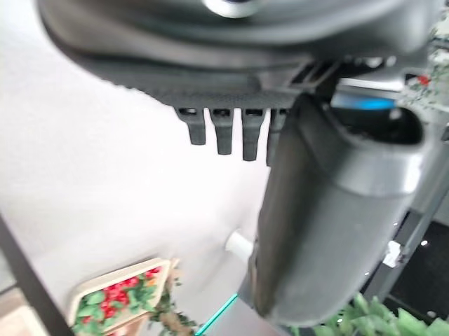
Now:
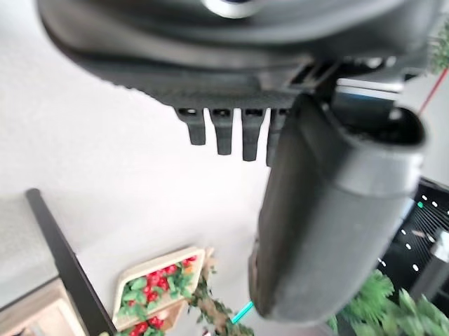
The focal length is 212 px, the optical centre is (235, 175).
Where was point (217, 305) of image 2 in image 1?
[180, 318]
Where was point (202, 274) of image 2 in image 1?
[165, 287]
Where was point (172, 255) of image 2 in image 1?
[134, 267]
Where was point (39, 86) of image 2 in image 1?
[2, 80]
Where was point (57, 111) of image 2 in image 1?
[18, 108]
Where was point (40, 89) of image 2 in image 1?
[2, 84]
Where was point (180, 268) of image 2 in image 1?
[142, 280]
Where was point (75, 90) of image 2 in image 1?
[40, 87]
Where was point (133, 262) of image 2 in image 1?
[91, 274]
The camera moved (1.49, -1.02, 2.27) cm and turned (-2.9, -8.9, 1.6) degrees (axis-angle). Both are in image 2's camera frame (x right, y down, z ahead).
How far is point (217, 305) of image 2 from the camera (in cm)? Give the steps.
Same point in image 1: (180, 318)
Lens distortion: small
Corrected for the turn = (180, 318) rotated by (2.9, 8.9, -1.6) degrees = (219, 300)
Parallax in y = 300 - 305 = -5 px, too small to triangulate
Depth ≈ 119.8 cm
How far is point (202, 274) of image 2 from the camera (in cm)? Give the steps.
Same point in image 1: (165, 287)
Lens distortion: small
Corrected for the turn = (165, 287) rotated by (2.9, 8.9, -1.6) degrees = (204, 271)
Parallax in y = 271 - 274 = -3 px, too small to triangulate
Depth ≈ 129.8 cm
